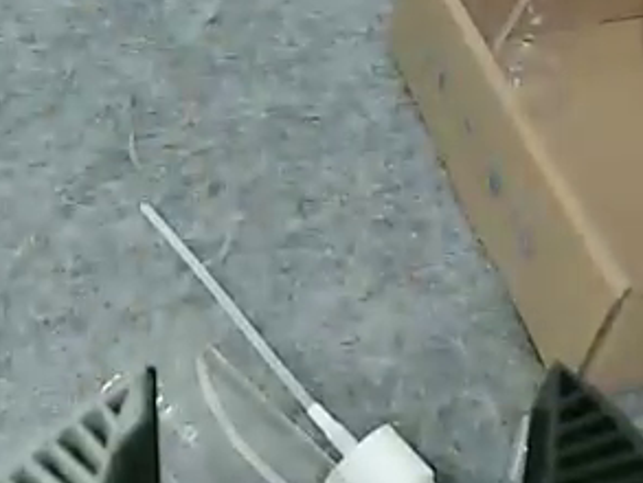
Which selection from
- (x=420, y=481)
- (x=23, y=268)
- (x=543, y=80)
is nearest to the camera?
(x=420, y=481)

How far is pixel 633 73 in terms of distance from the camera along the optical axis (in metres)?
0.407

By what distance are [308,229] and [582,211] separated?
96mm

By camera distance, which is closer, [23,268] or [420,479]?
[420,479]

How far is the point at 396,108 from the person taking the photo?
1.242 ft

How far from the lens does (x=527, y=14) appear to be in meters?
0.385

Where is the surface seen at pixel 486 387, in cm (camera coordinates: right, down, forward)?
(5.1, 4.5, 31.1)

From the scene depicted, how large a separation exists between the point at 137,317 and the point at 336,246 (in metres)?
0.072

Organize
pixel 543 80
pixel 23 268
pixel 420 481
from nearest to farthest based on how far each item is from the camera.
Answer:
pixel 420 481 → pixel 23 268 → pixel 543 80

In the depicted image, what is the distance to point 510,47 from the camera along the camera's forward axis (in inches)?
15.66

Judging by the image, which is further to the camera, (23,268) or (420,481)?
(23,268)

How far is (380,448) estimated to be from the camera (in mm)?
271

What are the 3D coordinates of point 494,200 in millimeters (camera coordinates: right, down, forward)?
(56, -13, 326)

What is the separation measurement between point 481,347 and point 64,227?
0.145 metres

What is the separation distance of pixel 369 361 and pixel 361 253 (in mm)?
42

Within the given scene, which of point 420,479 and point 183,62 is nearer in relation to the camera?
point 420,479

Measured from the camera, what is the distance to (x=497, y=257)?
13.05 inches

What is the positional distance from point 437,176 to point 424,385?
0.281ft

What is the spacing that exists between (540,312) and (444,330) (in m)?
0.032

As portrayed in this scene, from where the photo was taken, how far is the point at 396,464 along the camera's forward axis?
0.880 ft

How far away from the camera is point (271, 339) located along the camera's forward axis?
31.3cm

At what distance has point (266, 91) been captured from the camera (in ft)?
1.242

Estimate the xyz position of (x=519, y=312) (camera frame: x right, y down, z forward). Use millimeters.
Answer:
(64, 23, 326)
